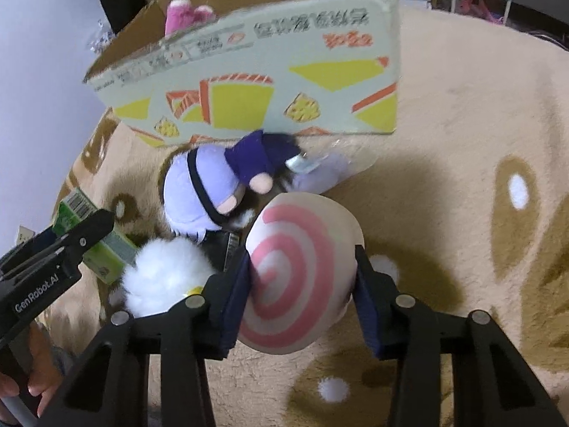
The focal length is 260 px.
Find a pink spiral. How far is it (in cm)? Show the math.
Pixel: (297, 277)
Edges: (251, 264), (352, 288)
Size in pixels = √((352 - 251)² + (288 - 264)²) = 104 px
Physical size ≈ 4.2 cm
Distance = focal length · physical size / size in pixels = 260 · 4.2 / 104 = 10.5 cm
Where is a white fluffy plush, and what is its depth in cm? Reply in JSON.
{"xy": [165, 277], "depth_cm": 12.5}
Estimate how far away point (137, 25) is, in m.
0.200
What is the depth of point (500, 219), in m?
0.142
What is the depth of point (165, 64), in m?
0.139
